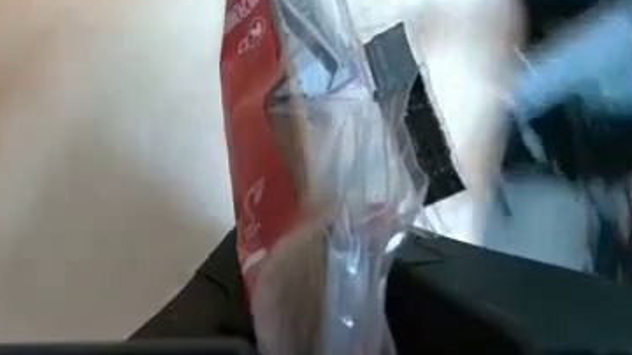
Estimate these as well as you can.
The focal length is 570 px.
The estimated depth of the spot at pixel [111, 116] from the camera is 16 cm.
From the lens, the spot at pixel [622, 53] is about 56 cm away.
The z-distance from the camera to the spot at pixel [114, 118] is 16 cm.
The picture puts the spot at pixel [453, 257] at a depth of 7 cm.
